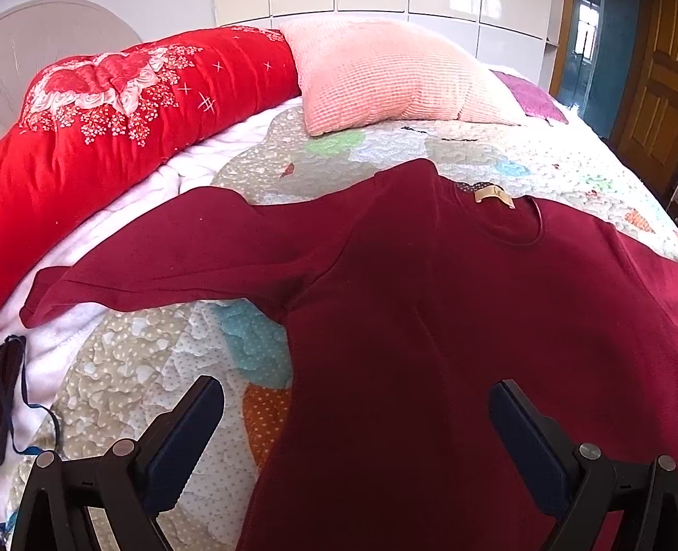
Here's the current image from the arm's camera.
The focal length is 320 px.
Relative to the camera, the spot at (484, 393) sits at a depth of 16.9 centimeters.
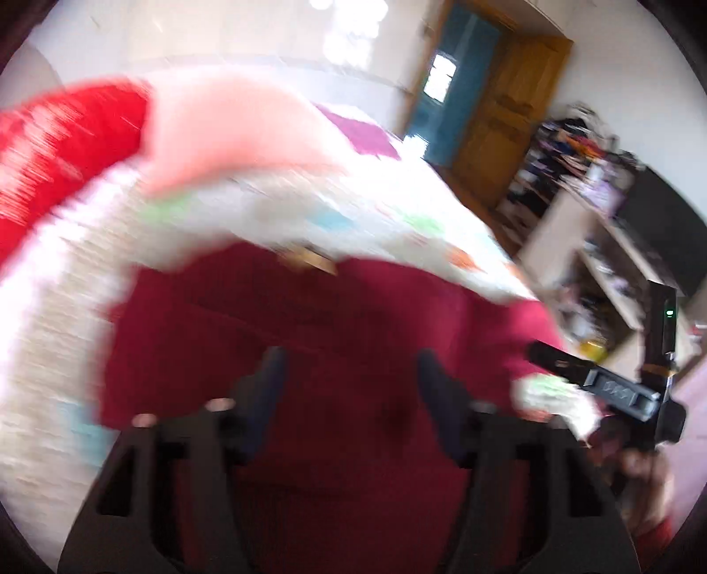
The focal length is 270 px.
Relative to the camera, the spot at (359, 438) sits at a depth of 18.8 centimeters.
